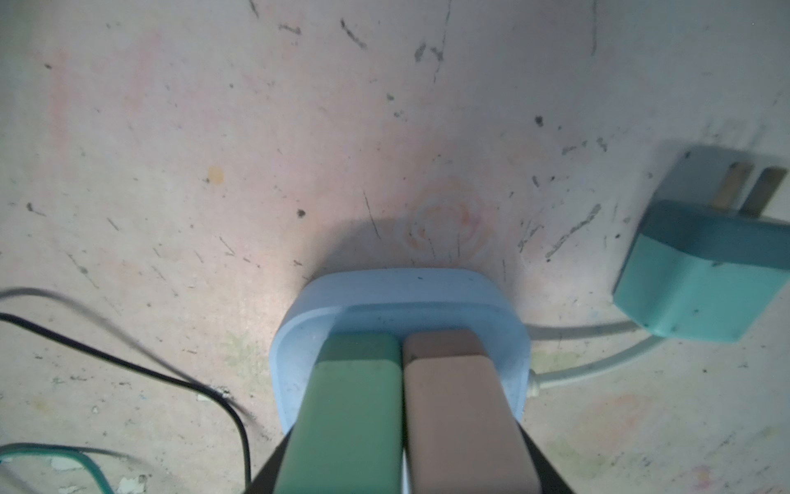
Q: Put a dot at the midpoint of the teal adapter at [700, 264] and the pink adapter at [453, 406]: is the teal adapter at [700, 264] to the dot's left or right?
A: Right
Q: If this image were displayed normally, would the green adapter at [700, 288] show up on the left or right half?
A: Right
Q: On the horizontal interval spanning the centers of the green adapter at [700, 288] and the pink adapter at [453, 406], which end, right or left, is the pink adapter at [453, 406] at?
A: Left
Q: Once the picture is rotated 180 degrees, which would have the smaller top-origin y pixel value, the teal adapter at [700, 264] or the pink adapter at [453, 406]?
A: The pink adapter
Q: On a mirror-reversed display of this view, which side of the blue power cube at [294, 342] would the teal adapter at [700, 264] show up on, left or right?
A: Left
